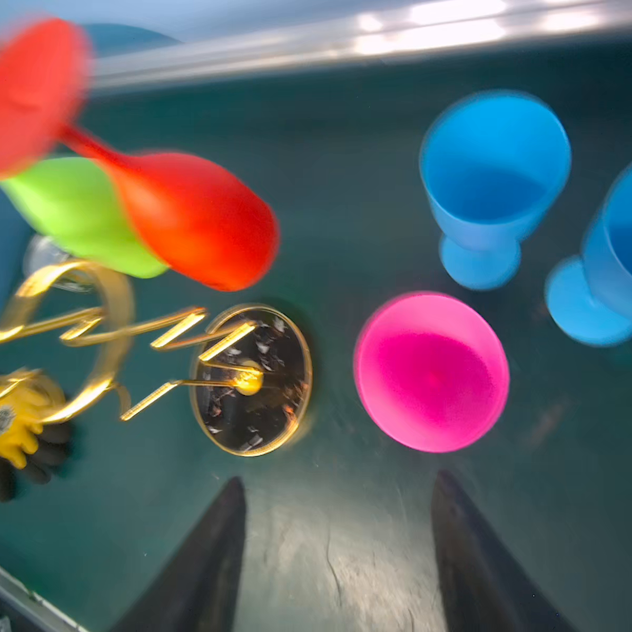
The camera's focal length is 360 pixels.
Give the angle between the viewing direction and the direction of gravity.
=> 24°
